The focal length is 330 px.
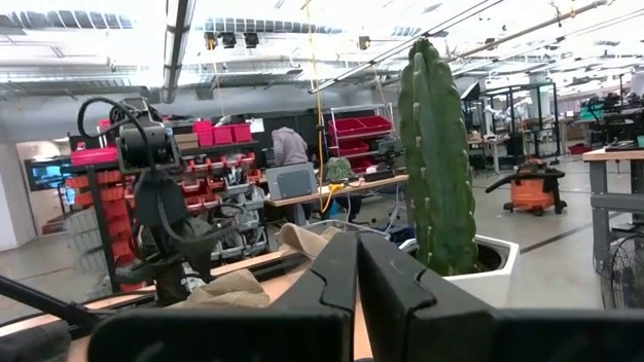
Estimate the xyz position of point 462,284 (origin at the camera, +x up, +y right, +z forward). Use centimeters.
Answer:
(-9.6, 13.0, 30.7)

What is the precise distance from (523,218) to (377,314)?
13.789 ft

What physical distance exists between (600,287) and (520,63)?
4.014 metres

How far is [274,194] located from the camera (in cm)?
245.8

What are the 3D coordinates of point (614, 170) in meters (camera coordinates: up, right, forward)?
(0.081, 2.181, 2.454)

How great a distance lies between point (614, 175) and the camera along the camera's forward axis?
8.044ft

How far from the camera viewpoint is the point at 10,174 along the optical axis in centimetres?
418.5

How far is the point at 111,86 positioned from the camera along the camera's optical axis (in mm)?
4554

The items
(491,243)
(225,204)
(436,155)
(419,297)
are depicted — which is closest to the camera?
(419,297)

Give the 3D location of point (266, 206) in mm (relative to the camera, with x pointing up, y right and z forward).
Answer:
(-190, -415, 2514)

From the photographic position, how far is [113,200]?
244.1 cm

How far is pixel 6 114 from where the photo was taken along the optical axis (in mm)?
4192

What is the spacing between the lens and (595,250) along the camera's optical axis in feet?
7.579

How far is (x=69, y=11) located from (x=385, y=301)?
4.398 meters

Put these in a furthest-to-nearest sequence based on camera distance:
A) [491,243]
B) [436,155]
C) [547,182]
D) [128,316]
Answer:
1. [547,182]
2. [491,243]
3. [436,155]
4. [128,316]

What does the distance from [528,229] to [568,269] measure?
3.241 feet

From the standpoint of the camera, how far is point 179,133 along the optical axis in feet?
7.657

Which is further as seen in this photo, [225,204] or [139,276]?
[225,204]

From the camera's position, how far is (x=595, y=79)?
16.096ft

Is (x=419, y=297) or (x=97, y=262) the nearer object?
(x=419, y=297)

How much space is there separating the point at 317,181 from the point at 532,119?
153.14 inches

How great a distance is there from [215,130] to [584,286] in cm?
267.8

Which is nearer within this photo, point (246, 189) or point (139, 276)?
point (139, 276)
